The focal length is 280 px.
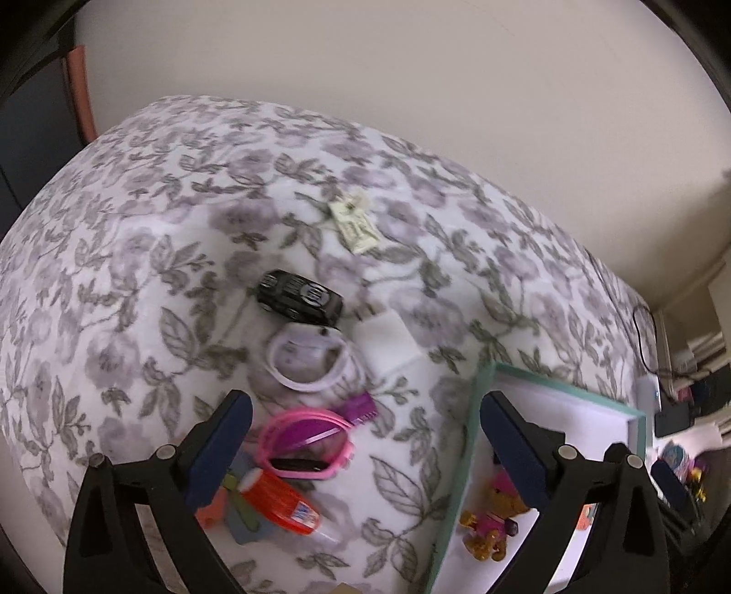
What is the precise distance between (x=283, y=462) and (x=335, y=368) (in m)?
0.076

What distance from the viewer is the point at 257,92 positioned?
405 millimetres

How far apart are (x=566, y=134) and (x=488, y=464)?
462mm

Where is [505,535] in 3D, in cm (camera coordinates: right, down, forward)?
(11.1, 17.3, 14.6)

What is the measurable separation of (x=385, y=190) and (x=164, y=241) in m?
0.260

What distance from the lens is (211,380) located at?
18.8 centimetres

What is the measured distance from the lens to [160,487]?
47 mm

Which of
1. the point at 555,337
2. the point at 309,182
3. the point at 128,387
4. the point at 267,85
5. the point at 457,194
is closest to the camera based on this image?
the point at 128,387

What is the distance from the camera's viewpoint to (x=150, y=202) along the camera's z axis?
0.254 meters

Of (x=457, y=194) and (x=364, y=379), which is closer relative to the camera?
(x=364, y=379)

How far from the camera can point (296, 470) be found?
0.158 m

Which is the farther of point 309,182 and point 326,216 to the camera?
point 309,182

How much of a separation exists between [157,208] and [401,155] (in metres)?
0.343

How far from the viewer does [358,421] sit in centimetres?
18.8

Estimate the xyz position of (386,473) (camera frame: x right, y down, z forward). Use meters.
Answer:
(0.016, 0.117, 0.182)

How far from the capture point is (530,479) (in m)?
0.064

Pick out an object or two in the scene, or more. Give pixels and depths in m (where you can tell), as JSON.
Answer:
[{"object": "white ring", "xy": [309, 361]}, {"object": "pale paper tag", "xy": [354, 222], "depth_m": 0.272}, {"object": "purple comb", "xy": [361, 407], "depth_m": 0.193}, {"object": "black toy car", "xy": [299, 299], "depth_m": 0.205}, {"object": "orange bottle", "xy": [279, 501], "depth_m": 0.134}, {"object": "grey floral bedspread", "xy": [137, 229], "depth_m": 0.231}]

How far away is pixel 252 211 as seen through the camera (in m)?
0.261
